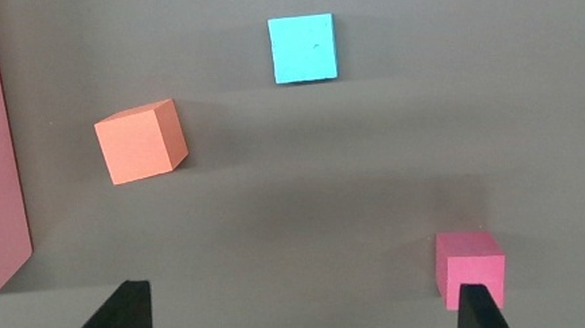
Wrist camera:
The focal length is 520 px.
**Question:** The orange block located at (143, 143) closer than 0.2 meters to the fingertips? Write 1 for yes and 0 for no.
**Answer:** 0

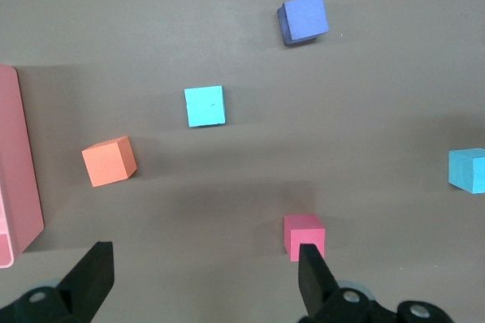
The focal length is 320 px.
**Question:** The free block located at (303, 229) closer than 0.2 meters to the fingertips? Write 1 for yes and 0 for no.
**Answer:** 0

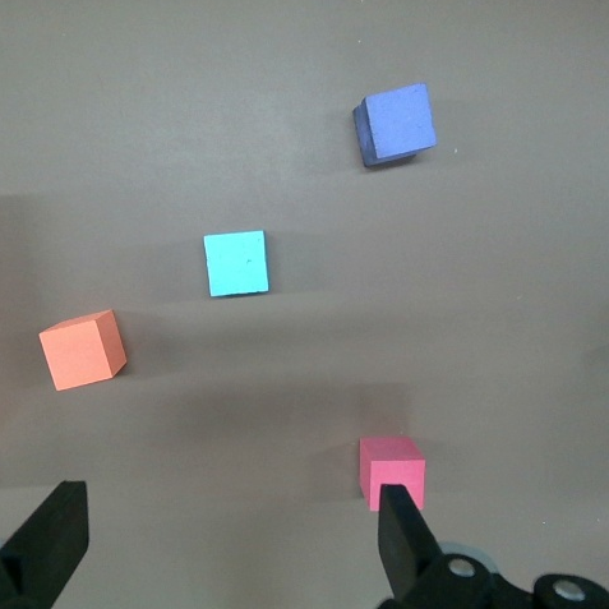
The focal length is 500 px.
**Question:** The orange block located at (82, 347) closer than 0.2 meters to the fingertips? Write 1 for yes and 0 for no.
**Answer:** 0

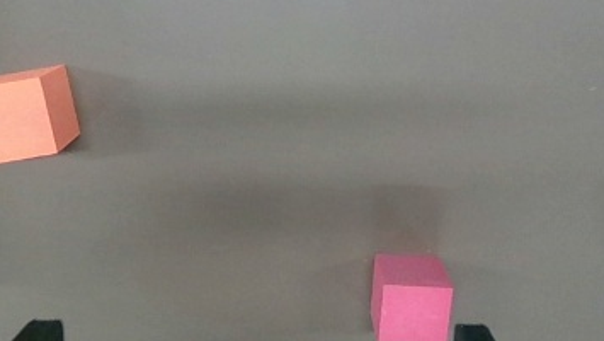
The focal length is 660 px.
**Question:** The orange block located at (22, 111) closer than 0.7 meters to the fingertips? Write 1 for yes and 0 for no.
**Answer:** 1

